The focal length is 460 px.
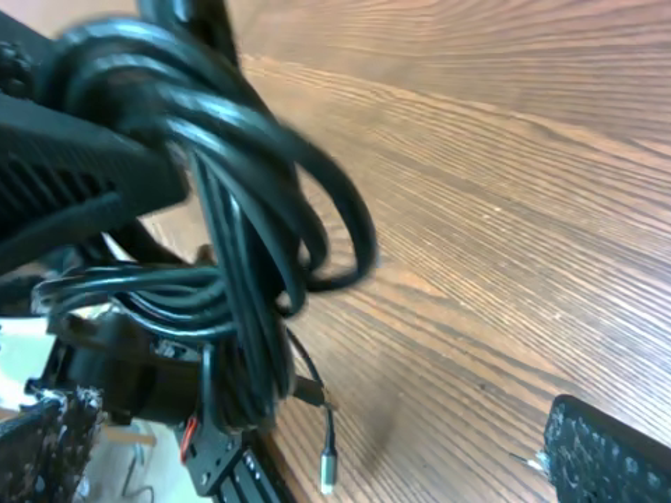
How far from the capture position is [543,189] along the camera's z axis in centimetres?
34.4

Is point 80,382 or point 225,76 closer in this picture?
point 225,76

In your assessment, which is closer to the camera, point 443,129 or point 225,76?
point 225,76

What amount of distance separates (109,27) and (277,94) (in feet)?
2.051

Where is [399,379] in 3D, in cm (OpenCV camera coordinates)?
(4.9, 9.9, 35.2)

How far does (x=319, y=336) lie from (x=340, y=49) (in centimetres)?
40.8

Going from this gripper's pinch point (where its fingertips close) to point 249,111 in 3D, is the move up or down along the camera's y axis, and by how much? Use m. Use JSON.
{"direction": "up", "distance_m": 0.060}

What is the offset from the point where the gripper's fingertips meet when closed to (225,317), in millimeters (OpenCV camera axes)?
(-27, -17, 22)

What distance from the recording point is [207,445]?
41.3cm

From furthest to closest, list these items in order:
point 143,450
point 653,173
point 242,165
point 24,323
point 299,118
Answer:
point 143,450, point 299,118, point 24,323, point 653,173, point 242,165

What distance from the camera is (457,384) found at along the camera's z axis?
1.055 feet

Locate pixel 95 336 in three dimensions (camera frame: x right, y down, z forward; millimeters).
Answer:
(-192, 68, 359)

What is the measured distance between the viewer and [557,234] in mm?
323

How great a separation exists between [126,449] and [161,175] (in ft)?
7.142

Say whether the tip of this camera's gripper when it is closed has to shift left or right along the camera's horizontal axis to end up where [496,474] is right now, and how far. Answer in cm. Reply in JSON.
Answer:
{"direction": "right", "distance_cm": 10.2}

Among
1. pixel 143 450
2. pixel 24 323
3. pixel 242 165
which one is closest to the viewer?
pixel 242 165

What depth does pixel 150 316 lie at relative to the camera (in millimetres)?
132

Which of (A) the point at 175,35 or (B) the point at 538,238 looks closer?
(A) the point at 175,35

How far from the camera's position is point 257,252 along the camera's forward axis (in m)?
0.098

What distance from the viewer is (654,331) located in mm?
262

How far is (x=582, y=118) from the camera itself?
0.348 metres

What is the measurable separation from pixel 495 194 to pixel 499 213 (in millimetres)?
18

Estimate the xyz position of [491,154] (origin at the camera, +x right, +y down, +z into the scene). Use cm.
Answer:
(13.2, -8.3, 38.7)

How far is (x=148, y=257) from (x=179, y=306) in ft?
0.060

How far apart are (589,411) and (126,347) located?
36.2cm

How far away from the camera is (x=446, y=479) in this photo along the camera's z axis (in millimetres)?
300

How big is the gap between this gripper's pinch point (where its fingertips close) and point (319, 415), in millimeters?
310
